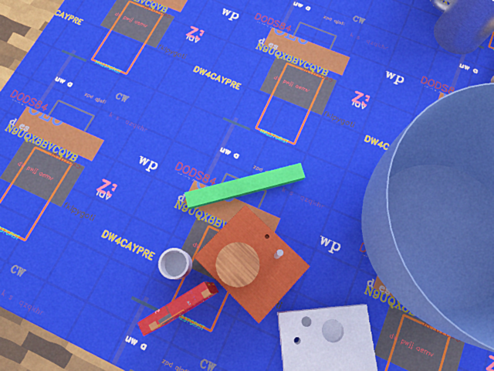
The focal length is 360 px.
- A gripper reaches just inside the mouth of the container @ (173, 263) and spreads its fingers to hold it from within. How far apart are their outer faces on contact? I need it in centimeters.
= 2.8
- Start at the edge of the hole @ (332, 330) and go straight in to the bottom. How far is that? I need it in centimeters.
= 0.9
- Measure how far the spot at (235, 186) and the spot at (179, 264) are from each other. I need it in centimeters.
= 11.0
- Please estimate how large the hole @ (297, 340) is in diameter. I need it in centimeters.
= 0.8
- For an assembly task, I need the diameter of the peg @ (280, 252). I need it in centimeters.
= 0.6
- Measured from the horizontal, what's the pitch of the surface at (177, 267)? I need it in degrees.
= 0
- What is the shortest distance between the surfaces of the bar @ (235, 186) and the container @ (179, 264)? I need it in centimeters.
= 4.9
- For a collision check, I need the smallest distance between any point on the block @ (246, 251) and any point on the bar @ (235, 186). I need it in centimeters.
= 2.2
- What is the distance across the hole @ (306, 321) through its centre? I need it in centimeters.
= 1.1
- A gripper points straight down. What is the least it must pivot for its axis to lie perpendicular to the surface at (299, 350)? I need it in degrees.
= 0
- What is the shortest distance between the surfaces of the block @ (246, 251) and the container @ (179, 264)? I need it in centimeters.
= 0.9
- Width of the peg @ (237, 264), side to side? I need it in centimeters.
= 3.8
